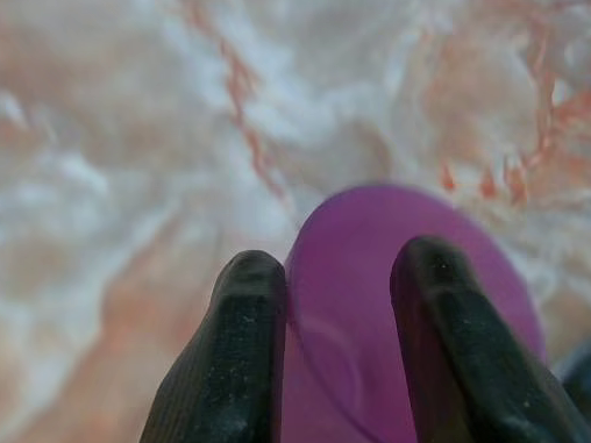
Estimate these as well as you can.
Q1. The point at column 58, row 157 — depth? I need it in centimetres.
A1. 23.6 cm.

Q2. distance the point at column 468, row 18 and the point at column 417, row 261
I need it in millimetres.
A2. I get 327 mm.

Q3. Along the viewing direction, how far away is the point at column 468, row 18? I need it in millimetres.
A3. Estimated at 353 mm.

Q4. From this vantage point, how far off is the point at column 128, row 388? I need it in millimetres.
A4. The point at column 128, row 388 sits about 178 mm away.

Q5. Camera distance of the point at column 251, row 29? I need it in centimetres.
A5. 31.3 cm from the camera.

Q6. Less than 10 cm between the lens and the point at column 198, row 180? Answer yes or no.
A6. No

